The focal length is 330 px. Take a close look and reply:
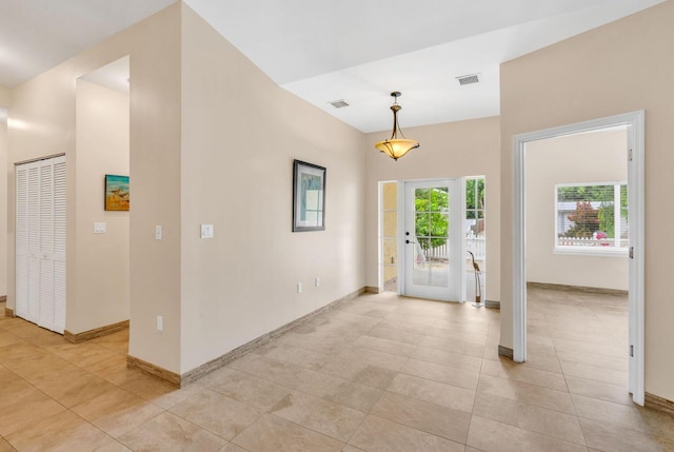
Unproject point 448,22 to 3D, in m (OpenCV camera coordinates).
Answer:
(0.90, -1.64, 2.63)

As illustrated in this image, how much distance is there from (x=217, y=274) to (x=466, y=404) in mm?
2258

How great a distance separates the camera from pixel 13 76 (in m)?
3.92

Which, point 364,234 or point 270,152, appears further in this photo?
point 364,234

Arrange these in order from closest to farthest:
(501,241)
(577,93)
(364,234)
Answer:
(577,93) < (501,241) < (364,234)

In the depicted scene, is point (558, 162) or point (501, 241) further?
point (558, 162)

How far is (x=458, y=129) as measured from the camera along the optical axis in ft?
16.9

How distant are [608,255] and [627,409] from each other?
173 inches

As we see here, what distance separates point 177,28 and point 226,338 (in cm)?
266

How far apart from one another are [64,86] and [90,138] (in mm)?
621

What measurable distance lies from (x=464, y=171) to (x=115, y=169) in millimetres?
4785

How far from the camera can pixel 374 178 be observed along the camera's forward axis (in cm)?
586

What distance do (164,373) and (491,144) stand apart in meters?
5.02

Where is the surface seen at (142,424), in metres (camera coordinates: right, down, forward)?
(-1.26, 1.29, 2.12)

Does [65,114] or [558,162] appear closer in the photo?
[65,114]

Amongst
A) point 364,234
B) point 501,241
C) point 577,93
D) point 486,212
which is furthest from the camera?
point 364,234

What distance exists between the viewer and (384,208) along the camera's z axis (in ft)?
19.6

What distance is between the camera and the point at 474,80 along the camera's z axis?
360cm

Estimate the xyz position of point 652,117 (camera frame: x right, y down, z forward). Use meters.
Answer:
(2.26, -0.78, 2.34)

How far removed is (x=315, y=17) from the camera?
8.75 feet

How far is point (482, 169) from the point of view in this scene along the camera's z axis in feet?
16.4

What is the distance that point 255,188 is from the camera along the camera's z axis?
3396mm

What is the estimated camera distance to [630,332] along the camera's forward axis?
96.5 inches
